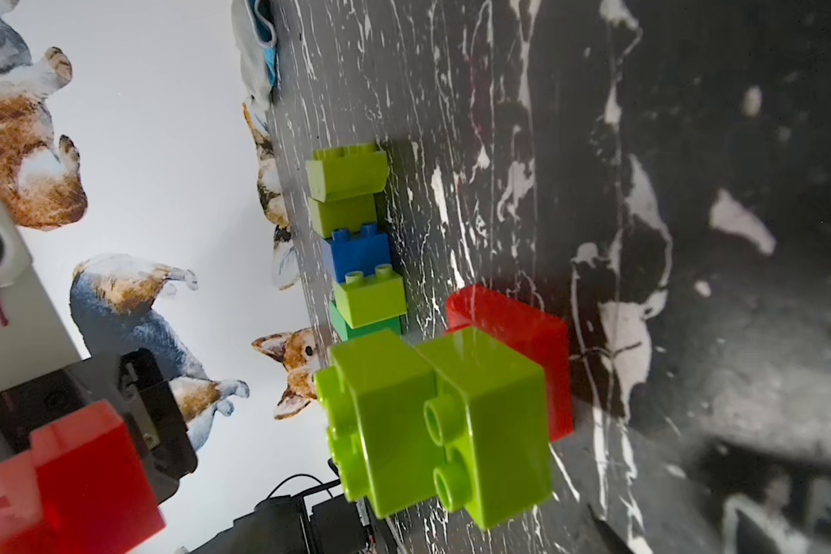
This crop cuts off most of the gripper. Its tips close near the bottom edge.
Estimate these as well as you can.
In gripper-forward terms, how far away is the red lego brick at [532, 331] from the tips? Tell me briefly.
Around 1.5in to go.

Is the closest approach of the TCP's axis to the red lego brick at [532, 331] within 0.8in? Write 1 for yes and 0 for no.
0

